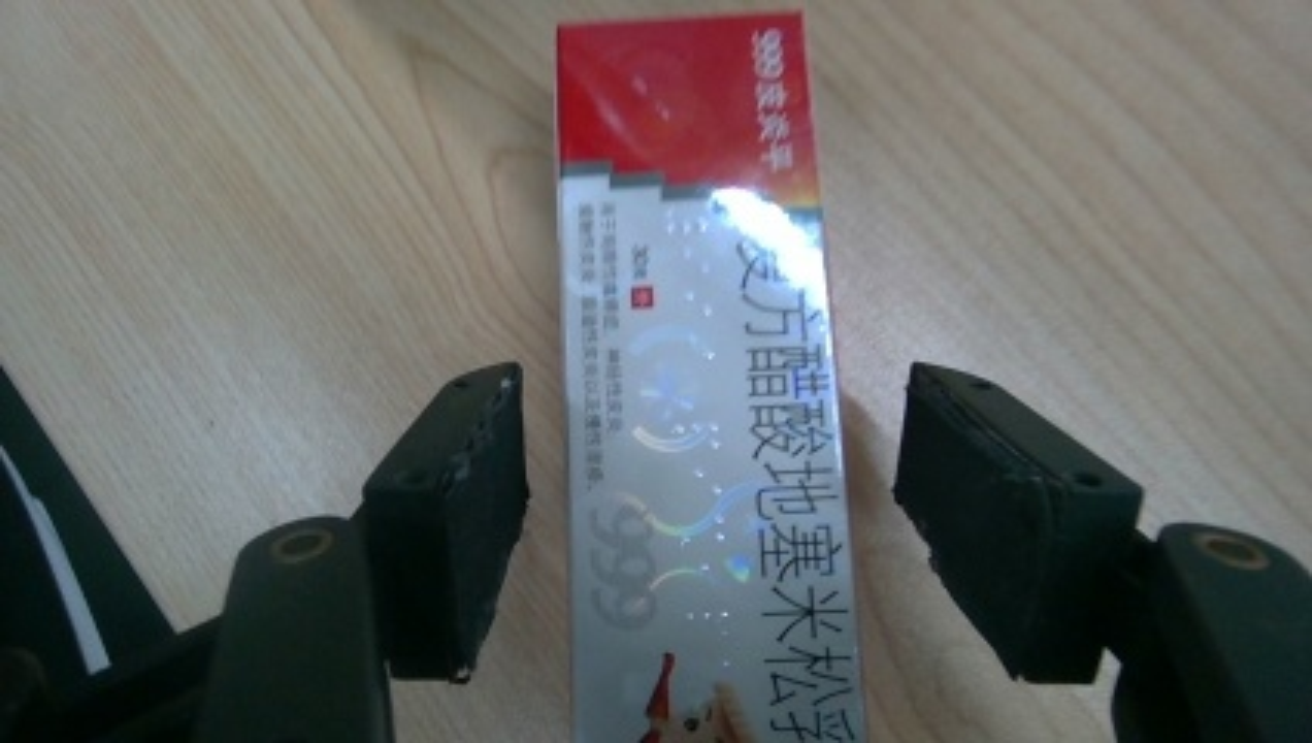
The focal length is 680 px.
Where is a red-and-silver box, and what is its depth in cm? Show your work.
Pixel: (703, 385)
Edge pixels: (566, 385), (835, 376)
Size in pixels = sqrt((835 - 566)**2 + (385 - 376)**2) = 269 px
Physical size ~ 3.9 cm
Distance = focal length * physical size / size in pixels = 680 * 3.9 / 269 = 9.9 cm
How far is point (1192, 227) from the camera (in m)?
0.121
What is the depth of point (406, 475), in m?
0.069
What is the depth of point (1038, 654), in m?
0.070
